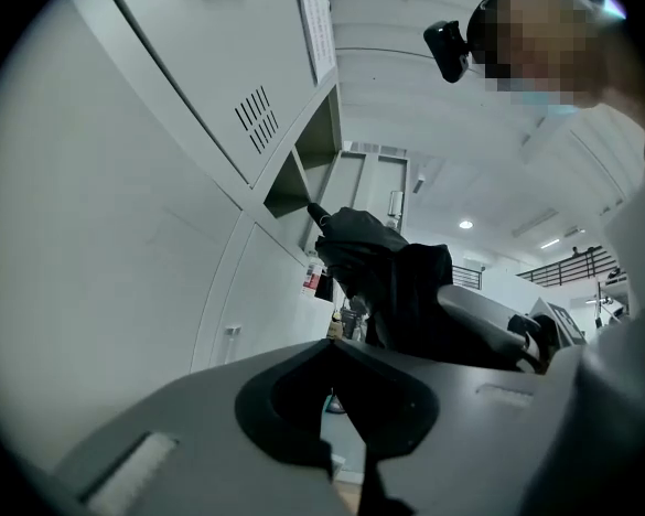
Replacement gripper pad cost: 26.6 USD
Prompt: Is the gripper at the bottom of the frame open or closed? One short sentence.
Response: The gripper looks open, with a gap between its black jaws.

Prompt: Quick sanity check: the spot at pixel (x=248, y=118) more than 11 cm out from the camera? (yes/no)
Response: Yes

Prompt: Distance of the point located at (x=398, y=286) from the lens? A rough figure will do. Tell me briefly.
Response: 12 cm from the camera.

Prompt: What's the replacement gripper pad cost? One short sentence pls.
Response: The replacement gripper pad costs 26.6 USD.

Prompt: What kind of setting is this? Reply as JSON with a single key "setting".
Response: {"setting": "indoor room with white walls and ceiling lights"}

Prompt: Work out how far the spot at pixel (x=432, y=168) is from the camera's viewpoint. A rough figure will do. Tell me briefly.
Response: Roughly 325 cm.

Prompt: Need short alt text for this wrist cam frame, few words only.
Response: Black item held up beside pale cabinets

